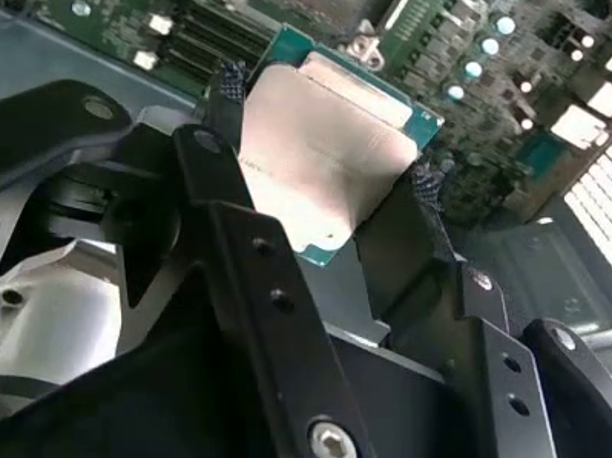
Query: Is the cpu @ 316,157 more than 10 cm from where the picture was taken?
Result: Yes.
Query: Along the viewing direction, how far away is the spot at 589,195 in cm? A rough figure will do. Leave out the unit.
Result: 31
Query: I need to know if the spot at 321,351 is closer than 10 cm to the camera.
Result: Yes.
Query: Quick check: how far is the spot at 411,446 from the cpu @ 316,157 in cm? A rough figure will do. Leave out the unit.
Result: 8
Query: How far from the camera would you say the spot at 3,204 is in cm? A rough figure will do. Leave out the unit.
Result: 8
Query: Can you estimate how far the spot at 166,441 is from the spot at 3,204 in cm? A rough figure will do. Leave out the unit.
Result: 4
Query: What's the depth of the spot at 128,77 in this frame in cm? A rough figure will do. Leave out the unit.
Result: 31
